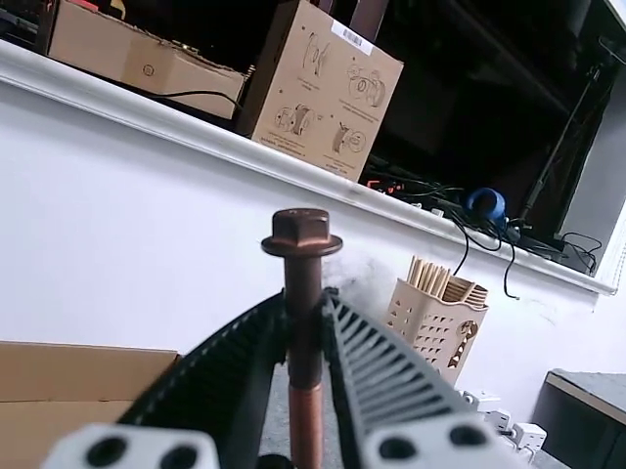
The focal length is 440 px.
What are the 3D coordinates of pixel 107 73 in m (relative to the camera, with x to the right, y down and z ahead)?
(-0.191, -0.149, 0.410)

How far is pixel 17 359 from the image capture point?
0.333 meters

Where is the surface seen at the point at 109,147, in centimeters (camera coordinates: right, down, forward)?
(-19.9, -8.5, 43.2)

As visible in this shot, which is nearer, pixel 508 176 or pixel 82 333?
pixel 82 333

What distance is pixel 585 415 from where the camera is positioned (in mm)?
1068

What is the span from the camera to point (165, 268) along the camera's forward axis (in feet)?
1.631

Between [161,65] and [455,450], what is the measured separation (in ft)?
1.480

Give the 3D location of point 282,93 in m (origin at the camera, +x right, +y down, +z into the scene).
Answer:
(-0.040, -0.182, 0.569)

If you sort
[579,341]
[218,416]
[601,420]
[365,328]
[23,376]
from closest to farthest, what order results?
[218,416], [365,328], [23,376], [601,420], [579,341]

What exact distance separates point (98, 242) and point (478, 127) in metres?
0.809

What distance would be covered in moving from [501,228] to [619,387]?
2.237ft

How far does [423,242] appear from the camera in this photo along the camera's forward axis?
0.748m

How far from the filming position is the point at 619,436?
3.277ft

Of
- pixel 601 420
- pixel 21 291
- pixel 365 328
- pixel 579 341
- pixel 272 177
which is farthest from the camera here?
pixel 579 341

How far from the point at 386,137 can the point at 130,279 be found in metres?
0.541

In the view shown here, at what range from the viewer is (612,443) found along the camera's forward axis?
1005mm

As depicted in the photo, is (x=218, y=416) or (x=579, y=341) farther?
(x=579, y=341)

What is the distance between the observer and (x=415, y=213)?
0.702 m

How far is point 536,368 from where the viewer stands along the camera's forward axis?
105.7 centimetres

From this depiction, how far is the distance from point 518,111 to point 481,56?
0.180 m

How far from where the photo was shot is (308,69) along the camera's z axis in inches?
22.70

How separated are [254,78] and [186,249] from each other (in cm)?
25.1

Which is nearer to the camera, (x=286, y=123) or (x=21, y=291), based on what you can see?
(x=21, y=291)
